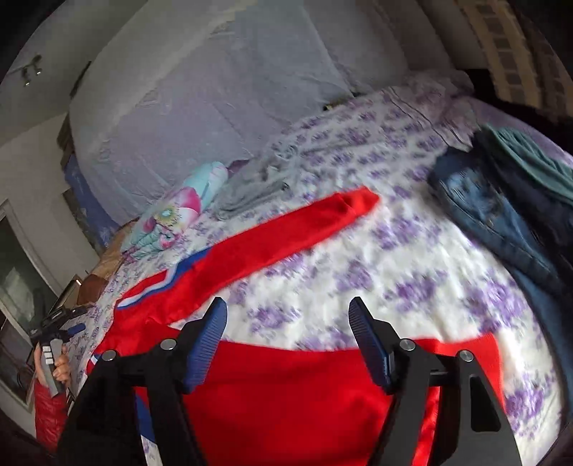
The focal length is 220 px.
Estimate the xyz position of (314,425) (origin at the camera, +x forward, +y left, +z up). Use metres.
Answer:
(0.123, -0.020, -0.135)

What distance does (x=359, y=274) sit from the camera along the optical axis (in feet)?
0.777

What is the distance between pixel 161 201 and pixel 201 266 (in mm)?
520

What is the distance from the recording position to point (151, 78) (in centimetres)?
62.3

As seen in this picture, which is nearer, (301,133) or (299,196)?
(299,196)

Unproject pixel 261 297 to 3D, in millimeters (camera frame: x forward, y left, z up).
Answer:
(278, 34, -67)

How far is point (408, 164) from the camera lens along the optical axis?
1.240 feet

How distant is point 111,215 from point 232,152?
0.940 metres

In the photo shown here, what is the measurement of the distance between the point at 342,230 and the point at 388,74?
2.071ft

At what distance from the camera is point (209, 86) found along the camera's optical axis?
66.3 centimetres

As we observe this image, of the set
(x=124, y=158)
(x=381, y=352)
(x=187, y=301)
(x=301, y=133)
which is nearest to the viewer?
(x=381, y=352)

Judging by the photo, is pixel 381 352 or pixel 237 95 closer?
pixel 381 352

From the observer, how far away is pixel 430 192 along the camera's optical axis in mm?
281

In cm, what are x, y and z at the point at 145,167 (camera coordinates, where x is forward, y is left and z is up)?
(89.8, 72.3, 38.9)

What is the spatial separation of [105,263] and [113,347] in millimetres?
661

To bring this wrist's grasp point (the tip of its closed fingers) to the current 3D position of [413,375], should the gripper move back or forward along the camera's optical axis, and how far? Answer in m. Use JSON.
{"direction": "back", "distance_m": 0.074}

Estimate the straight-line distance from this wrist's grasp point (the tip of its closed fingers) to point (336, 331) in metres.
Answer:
0.094

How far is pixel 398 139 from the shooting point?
0.466 metres

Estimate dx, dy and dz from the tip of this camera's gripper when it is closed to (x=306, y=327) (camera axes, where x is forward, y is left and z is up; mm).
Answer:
(87, -18, -48)

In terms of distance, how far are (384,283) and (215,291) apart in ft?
0.814

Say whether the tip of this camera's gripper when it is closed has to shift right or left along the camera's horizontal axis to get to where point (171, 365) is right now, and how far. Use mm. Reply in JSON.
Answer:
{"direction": "left", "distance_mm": 43}

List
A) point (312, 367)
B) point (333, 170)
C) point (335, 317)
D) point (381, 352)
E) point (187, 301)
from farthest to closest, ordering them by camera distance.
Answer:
point (333, 170)
point (187, 301)
point (335, 317)
point (312, 367)
point (381, 352)

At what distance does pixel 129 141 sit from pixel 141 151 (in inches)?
3.84

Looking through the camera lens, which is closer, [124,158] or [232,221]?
[232,221]

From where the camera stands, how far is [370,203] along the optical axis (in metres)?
0.310

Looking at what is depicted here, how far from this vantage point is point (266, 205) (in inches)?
20.34

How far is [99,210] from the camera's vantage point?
1167 millimetres
